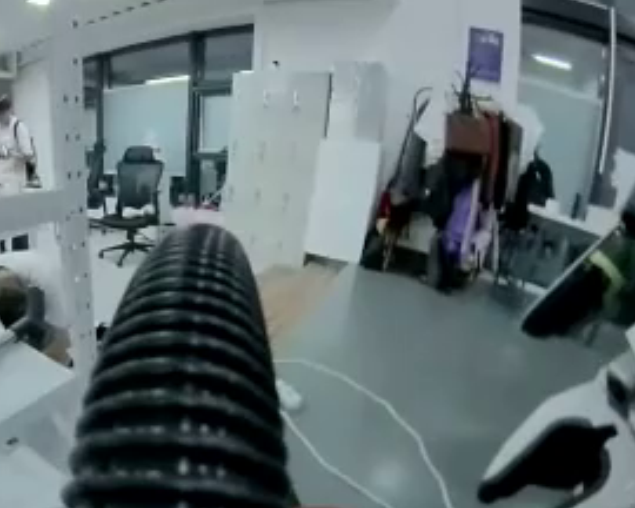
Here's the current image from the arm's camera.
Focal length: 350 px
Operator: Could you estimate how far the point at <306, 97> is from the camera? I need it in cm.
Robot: 320.3
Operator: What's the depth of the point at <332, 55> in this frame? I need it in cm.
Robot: 341.2
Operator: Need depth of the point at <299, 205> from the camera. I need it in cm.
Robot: 336.6
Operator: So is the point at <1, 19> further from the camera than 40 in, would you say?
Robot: yes
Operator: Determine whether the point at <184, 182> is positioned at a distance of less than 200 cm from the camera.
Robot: no
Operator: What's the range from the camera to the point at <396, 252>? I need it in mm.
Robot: 3449
